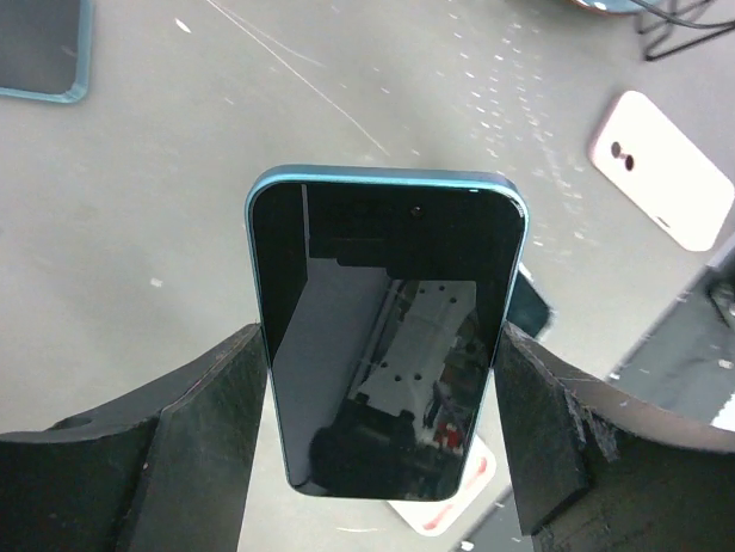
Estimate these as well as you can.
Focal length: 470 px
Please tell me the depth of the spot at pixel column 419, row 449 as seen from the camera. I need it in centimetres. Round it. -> 17 cm.
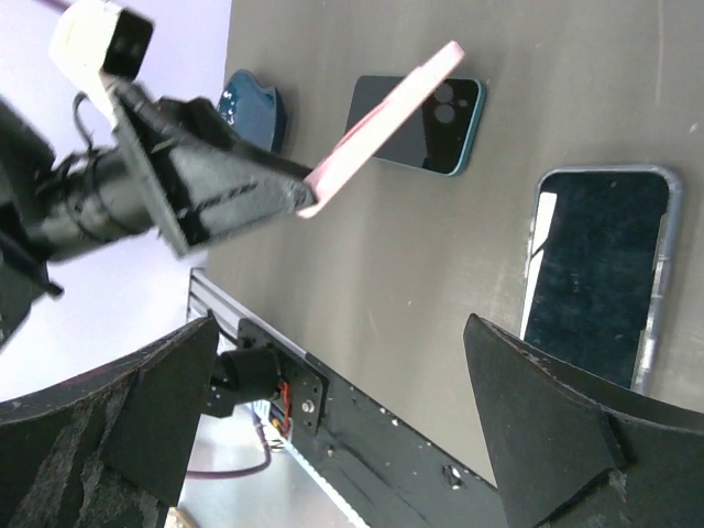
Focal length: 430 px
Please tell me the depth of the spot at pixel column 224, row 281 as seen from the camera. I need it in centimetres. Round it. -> 65 cm.
